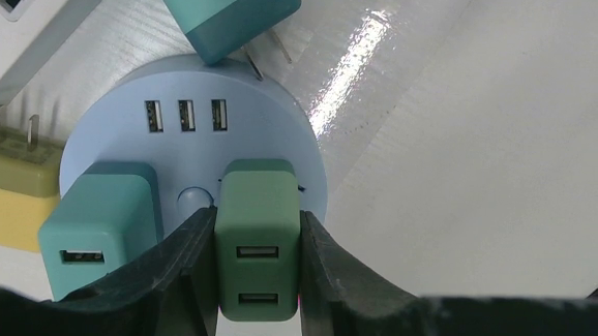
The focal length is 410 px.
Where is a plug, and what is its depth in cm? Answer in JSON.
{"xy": [259, 224], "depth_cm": 11.9}
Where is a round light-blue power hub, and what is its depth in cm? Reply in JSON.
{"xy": [182, 116], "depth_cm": 14.5}
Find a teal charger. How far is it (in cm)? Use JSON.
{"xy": [105, 223], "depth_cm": 12.4}
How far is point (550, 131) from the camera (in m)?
0.186
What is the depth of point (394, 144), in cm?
18.6
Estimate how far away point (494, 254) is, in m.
0.217
